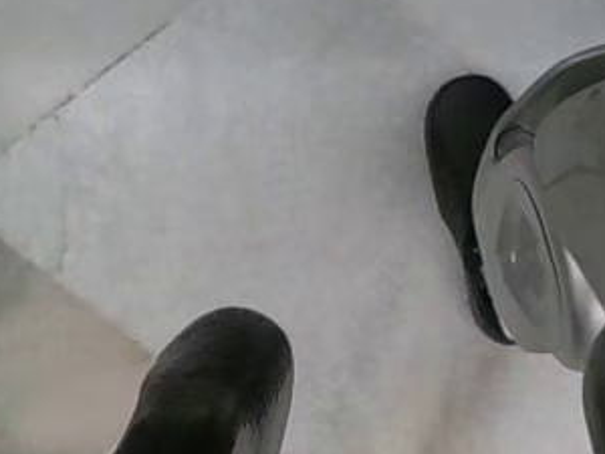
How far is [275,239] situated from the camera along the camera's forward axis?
1.883 ft

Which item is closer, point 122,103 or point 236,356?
point 236,356

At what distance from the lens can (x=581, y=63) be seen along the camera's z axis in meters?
0.320

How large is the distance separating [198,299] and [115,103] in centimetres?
14.3

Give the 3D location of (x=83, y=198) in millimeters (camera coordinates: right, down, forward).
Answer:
(-149, -18, 584)

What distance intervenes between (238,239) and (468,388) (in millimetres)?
196

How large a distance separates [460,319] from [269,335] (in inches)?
19.13

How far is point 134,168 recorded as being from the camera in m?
0.577

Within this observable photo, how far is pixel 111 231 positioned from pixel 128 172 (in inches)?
1.69

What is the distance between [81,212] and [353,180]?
19.1 centimetres

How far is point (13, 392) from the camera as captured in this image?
2.009 feet

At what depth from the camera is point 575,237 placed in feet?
0.711

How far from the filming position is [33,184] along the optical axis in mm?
586

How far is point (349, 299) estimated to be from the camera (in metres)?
0.574

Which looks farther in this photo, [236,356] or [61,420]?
[61,420]

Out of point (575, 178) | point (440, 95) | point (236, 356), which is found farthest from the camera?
point (440, 95)

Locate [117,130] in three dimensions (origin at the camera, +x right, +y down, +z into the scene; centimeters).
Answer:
(-12.2, -6.3, 57.4)

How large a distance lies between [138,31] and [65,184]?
11.6 centimetres

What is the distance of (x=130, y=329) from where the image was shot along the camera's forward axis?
595mm

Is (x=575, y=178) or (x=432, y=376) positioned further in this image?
(x=432, y=376)

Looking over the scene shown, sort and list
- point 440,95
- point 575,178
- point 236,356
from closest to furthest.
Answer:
point 236,356
point 575,178
point 440,95

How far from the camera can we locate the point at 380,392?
0.580 meters

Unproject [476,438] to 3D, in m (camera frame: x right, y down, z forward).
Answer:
(0.130, 0.156, 0.575)
